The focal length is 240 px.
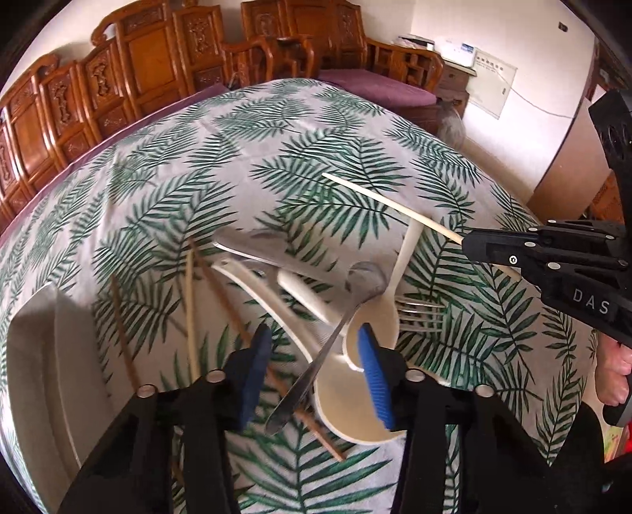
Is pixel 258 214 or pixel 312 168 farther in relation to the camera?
pixel 312 168

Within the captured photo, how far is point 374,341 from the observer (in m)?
0.100

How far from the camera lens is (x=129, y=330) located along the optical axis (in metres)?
0.148

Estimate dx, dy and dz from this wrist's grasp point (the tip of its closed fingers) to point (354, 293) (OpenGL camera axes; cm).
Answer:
(2.7, 1.8, -3.8)

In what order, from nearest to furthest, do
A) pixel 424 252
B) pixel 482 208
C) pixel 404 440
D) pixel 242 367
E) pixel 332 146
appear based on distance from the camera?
pixel 242 367 < pixel 404 440 < pixel 424 252 < pixel 482 208 < pixel 332 146

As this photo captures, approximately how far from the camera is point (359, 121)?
0.335m

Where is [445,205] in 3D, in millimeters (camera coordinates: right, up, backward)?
(140, 68, -229)

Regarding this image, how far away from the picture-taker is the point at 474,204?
0.779ft

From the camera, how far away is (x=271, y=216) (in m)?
0.212

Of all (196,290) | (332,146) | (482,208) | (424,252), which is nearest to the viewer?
(196,290)

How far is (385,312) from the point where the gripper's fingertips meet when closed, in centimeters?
5.1

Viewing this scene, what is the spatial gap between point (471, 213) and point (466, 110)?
160.5 centimetres

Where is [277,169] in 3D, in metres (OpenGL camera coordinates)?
(-0.042, 0.110, -0.251)

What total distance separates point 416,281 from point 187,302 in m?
0.178

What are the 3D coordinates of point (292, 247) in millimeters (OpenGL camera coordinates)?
(-18, 18, -194)

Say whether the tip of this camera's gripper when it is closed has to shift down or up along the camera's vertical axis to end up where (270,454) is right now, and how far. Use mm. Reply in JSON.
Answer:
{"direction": "down", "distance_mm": 76}

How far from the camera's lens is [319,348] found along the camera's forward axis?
0.456ft

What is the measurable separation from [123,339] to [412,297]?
0.757 ft

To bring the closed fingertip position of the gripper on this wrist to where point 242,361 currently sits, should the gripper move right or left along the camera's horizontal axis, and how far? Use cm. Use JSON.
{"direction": "left", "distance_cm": 2.8}

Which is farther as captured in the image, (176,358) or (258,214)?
(258,214)

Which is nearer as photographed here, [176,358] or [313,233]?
[176,358]

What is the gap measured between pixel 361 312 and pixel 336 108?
37.7cm

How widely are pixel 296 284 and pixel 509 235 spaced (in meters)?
0.143

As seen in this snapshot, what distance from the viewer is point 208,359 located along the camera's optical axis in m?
0.143

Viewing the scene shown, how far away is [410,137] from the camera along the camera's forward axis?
316mm

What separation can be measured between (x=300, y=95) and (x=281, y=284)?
433mm

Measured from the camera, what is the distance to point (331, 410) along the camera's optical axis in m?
0.112
